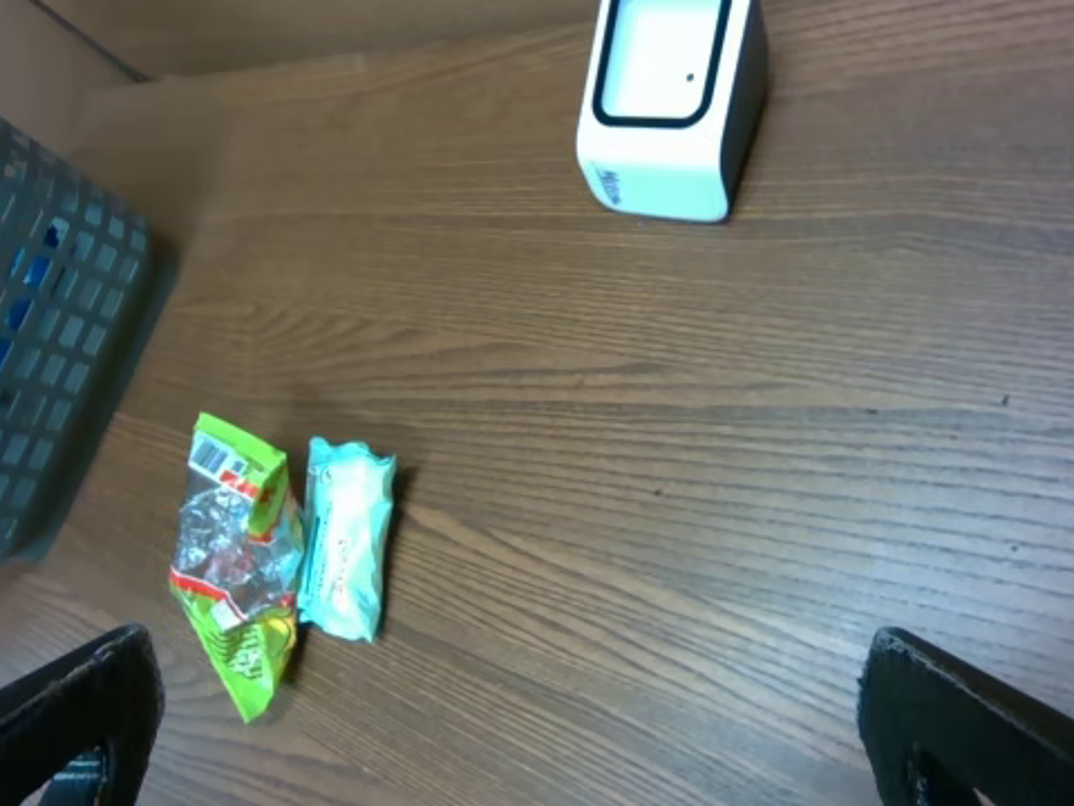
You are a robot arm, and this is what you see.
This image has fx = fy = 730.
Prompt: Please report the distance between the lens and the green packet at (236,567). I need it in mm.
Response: 468 mm

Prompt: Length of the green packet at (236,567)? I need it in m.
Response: 0.171 m

